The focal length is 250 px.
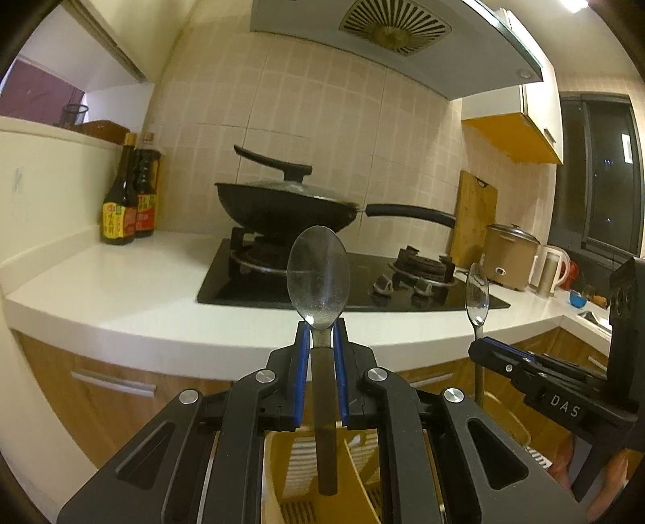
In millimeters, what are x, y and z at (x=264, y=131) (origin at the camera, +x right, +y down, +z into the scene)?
(-189, -441, 702)

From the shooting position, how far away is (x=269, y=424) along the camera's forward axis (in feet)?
0.208

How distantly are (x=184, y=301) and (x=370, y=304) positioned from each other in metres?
0.281

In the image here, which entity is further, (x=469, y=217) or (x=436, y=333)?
(x=469, y=217)

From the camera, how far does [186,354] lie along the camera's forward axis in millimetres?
222

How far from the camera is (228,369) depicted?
0.240m

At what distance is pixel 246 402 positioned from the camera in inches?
2.50

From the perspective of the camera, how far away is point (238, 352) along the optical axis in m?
0.238

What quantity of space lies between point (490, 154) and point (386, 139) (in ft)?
2.235

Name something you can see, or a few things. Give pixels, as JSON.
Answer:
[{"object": "basket", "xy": [363, 463]}]

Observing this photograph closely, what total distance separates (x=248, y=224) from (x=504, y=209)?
4.555ft

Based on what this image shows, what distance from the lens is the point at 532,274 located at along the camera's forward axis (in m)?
0.771

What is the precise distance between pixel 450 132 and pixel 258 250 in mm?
983

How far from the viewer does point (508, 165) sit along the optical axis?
1048 millimetres

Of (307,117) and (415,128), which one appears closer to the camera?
(307,117)

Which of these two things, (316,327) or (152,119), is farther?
(152,119)

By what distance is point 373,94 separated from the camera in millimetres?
754

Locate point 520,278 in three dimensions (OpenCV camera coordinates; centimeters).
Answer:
(80.7, 4.5, 77.2)
